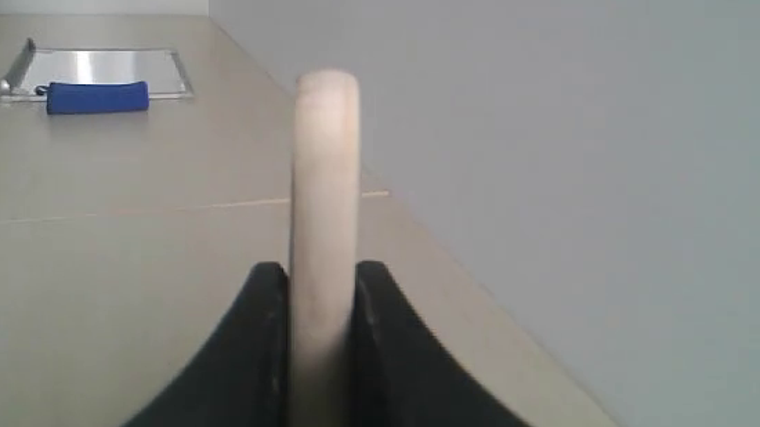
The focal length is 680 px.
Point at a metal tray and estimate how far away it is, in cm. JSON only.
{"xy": [39, 67], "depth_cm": 130.8}
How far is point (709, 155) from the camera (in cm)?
38.3
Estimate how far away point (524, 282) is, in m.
0.56
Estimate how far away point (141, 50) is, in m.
1.51
